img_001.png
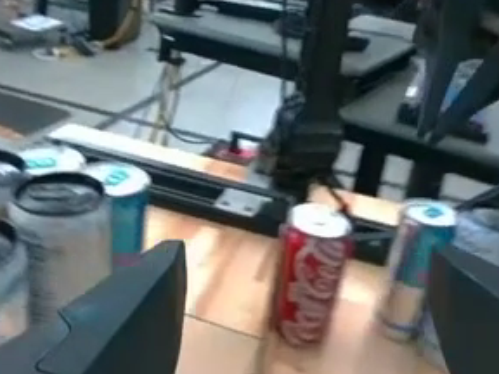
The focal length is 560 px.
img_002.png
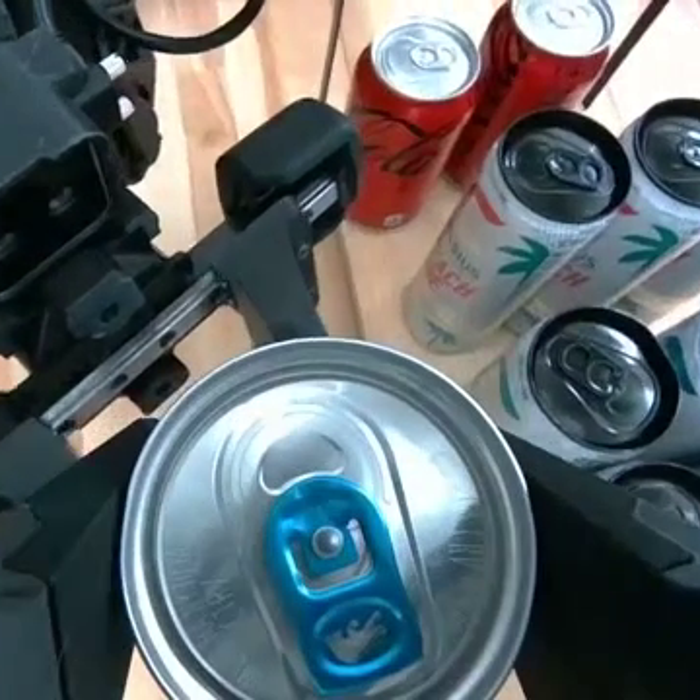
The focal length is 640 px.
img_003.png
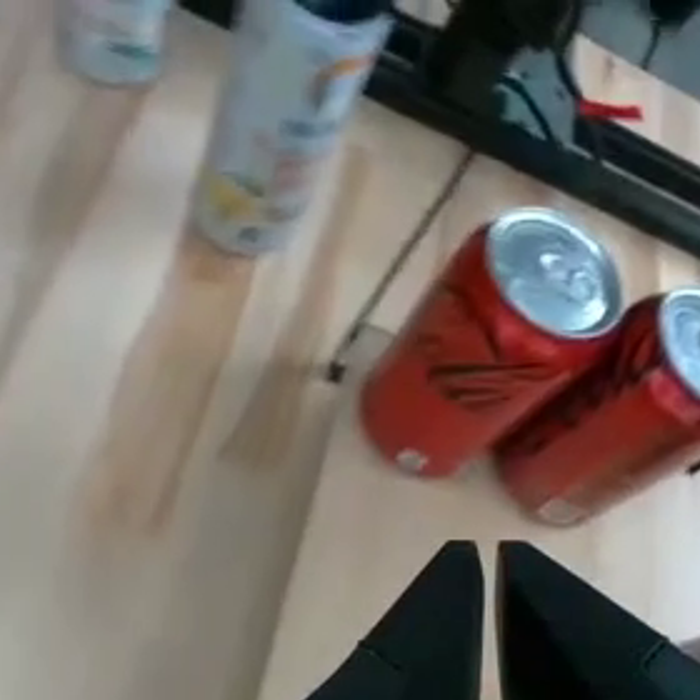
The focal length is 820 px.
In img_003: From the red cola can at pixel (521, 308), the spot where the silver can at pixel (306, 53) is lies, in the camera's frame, 0.08 m to the left, 0.11 m up and 0.05 m forward.
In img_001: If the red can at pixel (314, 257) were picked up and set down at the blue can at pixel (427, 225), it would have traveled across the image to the right.
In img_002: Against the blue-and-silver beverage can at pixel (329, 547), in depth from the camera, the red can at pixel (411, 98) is farther.
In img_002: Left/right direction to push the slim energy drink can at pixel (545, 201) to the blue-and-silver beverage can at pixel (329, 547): left.
